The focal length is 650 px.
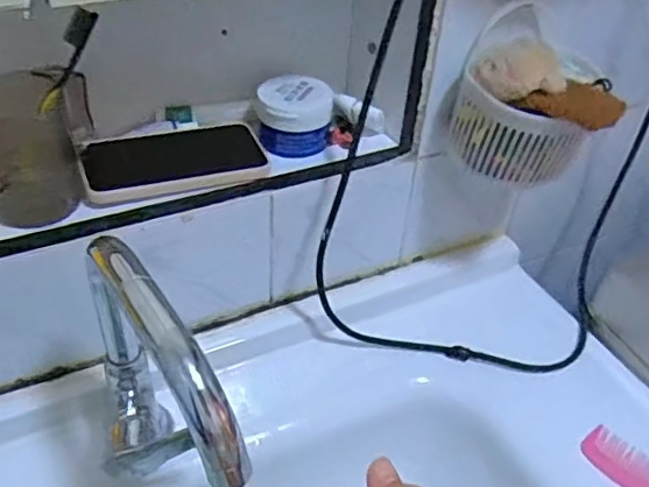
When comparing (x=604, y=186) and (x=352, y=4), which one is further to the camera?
(x=604, y=186)

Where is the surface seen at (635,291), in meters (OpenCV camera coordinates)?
(0.294, 0.046, 0.627)

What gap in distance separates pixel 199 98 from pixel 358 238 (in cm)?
20.9

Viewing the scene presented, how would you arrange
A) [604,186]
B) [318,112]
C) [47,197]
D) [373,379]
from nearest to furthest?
1. [47,197]
2. [318,112]
3. [373,379]
4. [604,186]

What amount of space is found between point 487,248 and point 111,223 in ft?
1.374

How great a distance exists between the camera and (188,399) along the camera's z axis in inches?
12.67

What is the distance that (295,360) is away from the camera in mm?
638

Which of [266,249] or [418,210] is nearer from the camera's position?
[266,249]

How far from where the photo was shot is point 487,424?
604 millimetres

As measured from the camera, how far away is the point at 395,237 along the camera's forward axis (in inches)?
26.70

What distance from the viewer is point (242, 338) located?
62.8 cm

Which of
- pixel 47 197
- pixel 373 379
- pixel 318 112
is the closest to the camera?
pixel 47 197

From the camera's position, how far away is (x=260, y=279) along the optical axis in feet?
2.039

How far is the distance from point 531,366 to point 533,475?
0.107m

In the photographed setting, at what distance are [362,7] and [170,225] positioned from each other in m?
0.273

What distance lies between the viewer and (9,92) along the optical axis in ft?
1.521

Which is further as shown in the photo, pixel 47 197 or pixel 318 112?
pixel 318 112

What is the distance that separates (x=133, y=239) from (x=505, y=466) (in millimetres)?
381

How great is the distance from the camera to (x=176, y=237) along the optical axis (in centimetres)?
54.4

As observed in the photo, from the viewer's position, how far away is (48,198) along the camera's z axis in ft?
1.648

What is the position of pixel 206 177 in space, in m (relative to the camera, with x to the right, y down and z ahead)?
(-0.099, -0.055, 0.544)

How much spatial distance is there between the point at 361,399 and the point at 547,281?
1.164 feet

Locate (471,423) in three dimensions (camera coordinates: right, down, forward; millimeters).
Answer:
(136, 167, 608)
